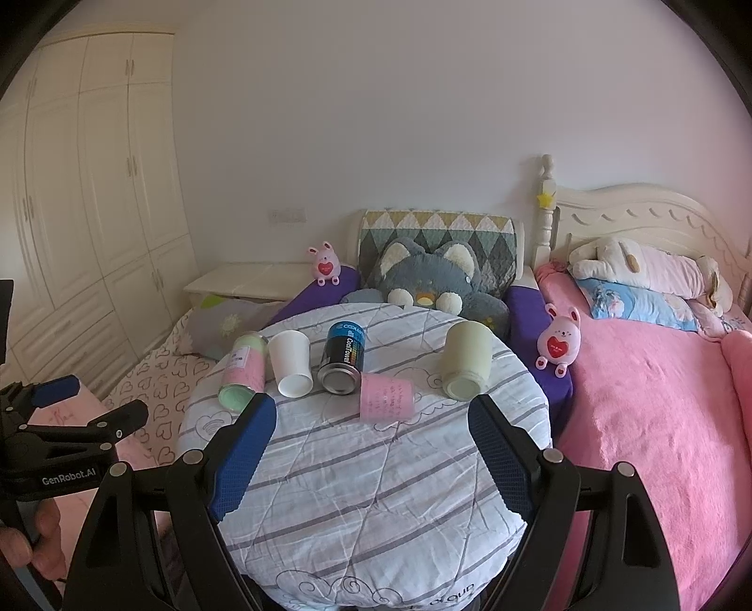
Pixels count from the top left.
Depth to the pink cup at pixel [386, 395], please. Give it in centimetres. It's roughly 34.1 centimetres from the lens.
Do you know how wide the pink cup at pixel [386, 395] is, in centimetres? 6.6 centimetres or so.
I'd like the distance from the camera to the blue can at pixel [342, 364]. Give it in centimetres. Maybe 38.9 centimetres.
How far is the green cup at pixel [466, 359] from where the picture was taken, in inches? It's roughly 14.7 inches from the lens.
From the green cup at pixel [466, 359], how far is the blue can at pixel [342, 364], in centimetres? Roughly 16.7 centimetres.
